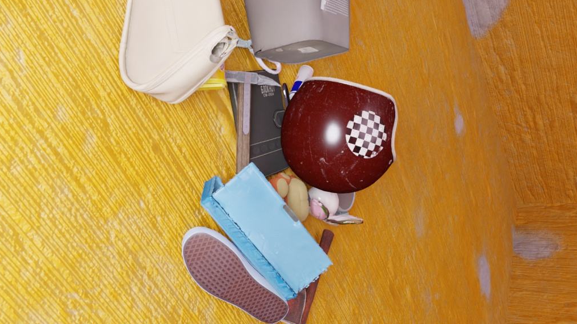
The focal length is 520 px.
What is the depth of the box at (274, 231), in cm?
86.8
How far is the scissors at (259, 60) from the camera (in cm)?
101.5
